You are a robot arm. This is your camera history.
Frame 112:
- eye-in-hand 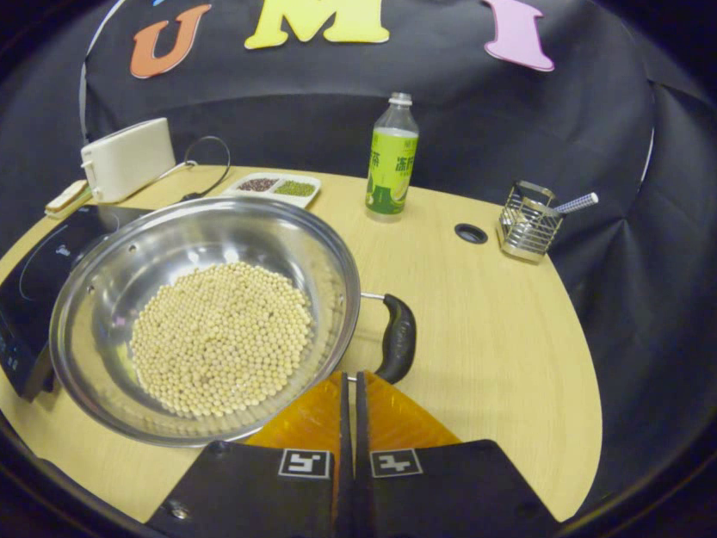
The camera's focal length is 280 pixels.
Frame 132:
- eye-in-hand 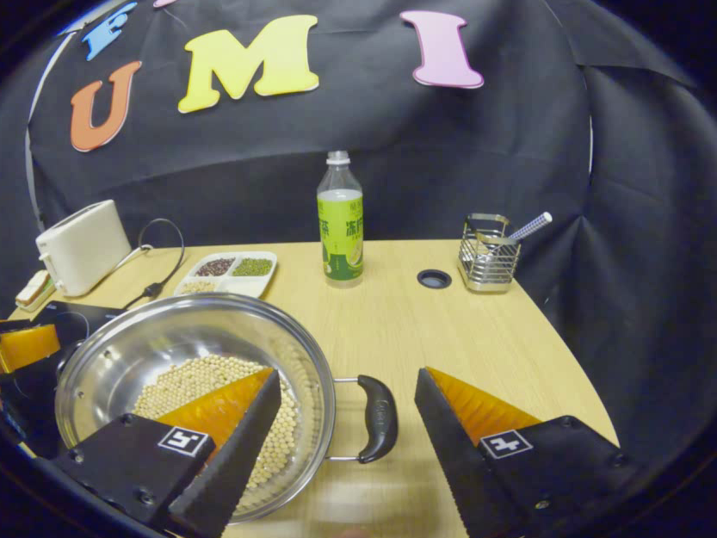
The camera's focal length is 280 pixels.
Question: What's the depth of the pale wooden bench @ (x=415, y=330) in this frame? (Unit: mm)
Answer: About 322 millimetres from the camera.

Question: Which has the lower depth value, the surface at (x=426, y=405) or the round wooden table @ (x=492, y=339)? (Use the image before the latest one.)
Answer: The surface at (x=426, y=405), it seems.

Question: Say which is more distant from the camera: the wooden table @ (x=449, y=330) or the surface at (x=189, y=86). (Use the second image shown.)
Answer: Probably the surface at (x=189, y=86).

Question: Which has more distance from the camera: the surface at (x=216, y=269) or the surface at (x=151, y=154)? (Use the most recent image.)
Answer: The surface at (x=151, y=154), it's more distant.

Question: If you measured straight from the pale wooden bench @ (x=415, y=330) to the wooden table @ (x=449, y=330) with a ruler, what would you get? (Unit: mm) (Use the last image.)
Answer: Estimated: 43 millimetres.

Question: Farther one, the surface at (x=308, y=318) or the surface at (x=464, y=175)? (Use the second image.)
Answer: The more distant is the surface at (x=464, y=175).

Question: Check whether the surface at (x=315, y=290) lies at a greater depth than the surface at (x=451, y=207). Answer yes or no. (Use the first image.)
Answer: No.

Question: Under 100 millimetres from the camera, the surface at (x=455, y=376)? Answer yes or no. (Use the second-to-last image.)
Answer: No.

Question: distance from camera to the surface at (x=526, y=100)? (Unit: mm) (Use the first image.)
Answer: About 422 millimetres.

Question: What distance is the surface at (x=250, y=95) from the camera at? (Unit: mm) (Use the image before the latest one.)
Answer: Roughly 516 millimetres.

